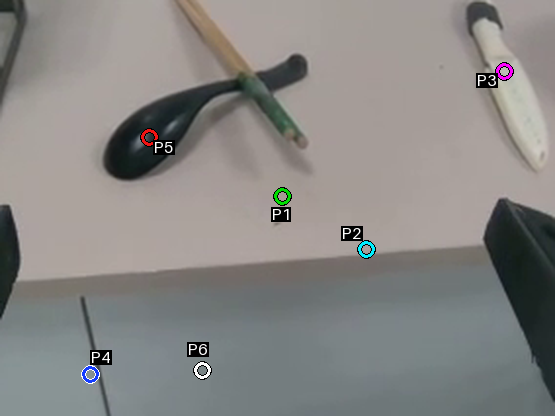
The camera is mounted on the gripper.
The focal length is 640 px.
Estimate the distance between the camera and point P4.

Roughly 411 millimetres.

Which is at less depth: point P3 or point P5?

Point P5.

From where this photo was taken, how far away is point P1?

Roughly 366 millimetres.

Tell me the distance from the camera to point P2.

Roughly 342 millimetres.

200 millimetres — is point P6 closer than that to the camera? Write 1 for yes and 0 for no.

0

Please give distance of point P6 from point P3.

Roughly 293 millimetres.

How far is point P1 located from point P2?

Roughly 57 millimetres.

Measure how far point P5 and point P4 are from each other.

Roughly 167 millimetres.

